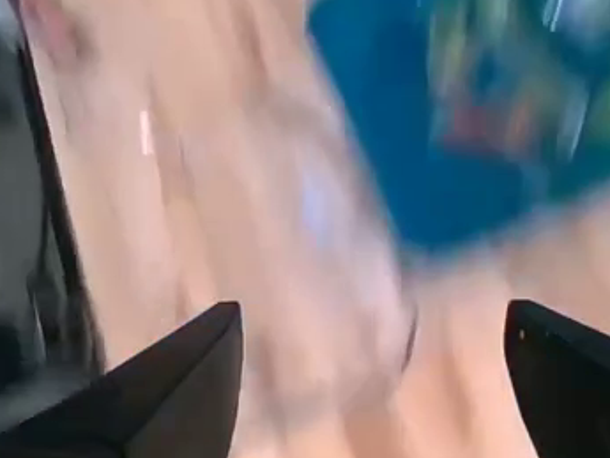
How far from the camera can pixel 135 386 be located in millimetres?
72

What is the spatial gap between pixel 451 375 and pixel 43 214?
384 millimetres

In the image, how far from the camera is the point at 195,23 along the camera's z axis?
47.5cm

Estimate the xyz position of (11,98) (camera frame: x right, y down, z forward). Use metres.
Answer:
(-0.288, -0.129, 0.573)

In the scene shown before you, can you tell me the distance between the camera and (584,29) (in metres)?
0.33

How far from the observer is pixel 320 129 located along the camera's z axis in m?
0.41

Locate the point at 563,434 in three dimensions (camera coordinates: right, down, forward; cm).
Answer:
(3.9, 3.1, 8.4)

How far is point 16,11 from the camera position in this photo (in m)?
0.58

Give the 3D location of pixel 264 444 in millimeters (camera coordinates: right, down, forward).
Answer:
(-28, 149, 399)

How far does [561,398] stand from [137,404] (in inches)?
2.36

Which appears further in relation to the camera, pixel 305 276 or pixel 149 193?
pixel 149 193

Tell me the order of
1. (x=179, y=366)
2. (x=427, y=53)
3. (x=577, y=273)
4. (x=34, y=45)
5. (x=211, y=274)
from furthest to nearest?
(x=34, y=45) → (x=211, y=274) → (x=427, y=53) → (x=577, y=273) → (x=179, y=366)

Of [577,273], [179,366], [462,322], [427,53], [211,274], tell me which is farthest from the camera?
[211,274]

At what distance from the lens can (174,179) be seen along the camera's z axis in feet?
1.52

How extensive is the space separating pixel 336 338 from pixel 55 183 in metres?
0.31

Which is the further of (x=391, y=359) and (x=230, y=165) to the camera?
(x=230, y=165)

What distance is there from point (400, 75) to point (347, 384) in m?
0.21

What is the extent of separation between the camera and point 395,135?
1.233 feet

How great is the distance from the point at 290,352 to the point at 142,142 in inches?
8.68

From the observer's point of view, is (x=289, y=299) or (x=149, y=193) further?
(x=149, y=193)

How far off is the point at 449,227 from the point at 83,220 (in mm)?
321

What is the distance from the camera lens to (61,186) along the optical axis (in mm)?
525

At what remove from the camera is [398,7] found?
1.229 ft
